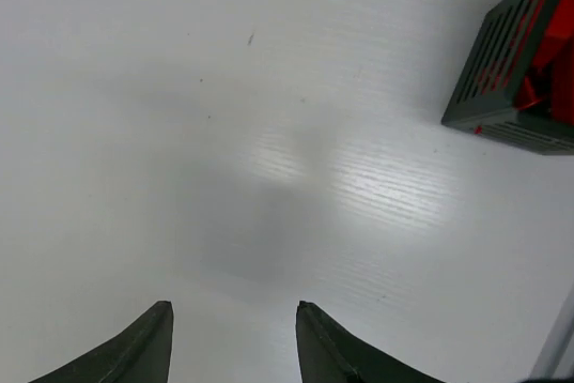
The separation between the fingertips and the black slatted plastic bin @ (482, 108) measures 18.2 centimeters.
